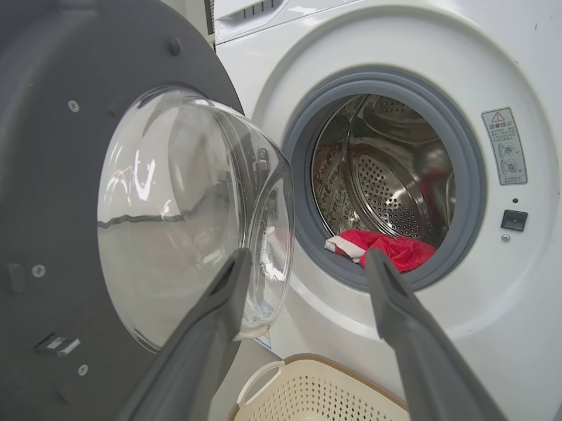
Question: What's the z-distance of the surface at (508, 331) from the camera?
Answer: 31.0 cm

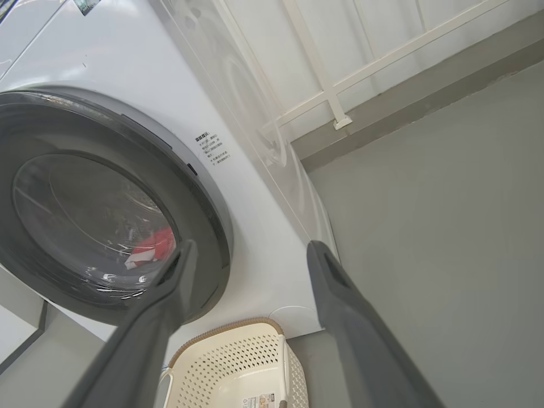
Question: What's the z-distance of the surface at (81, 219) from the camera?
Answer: 53.4 cm

